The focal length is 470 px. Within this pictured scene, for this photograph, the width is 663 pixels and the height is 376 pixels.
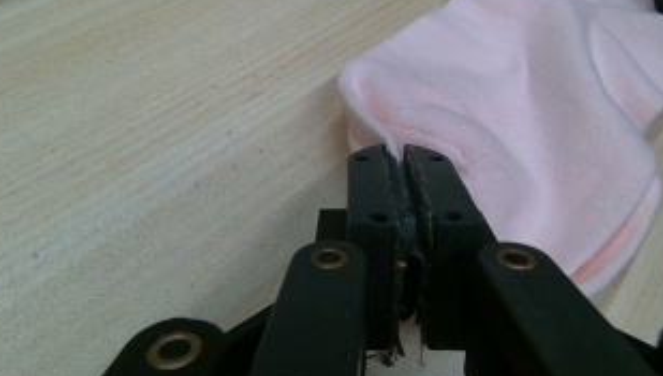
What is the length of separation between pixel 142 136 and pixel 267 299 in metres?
0.049

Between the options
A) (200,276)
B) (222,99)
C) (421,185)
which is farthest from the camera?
(222,99)

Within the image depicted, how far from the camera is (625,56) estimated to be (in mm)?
148

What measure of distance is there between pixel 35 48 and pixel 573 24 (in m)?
0.153

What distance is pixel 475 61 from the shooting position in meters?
0.133

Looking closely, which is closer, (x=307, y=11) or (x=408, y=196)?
(x=408, y=196)

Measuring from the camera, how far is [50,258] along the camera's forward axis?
0.096m

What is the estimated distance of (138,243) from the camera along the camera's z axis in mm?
101

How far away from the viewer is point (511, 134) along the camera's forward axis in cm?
11.8

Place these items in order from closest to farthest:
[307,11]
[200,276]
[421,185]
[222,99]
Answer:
[421,185], [200,276], [222,99], [307,11]

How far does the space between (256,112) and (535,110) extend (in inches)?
2.98

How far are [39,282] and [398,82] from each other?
0.088 meters

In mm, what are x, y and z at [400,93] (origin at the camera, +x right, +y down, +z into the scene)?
(17, -23, 111)

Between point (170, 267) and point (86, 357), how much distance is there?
2.1 centimetres

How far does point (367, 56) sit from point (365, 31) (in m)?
0.023

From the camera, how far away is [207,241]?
104 mm

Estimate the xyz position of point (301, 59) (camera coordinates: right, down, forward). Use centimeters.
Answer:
(-0.9, -3.7, 13.3)

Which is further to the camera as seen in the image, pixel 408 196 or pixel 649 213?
pixel 649 213

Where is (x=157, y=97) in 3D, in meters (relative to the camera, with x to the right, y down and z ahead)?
(-0.044, -0.023, 0.118)

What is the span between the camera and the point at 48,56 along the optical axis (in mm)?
117

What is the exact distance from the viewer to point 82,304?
94 millimetres

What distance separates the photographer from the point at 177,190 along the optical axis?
0.108 m
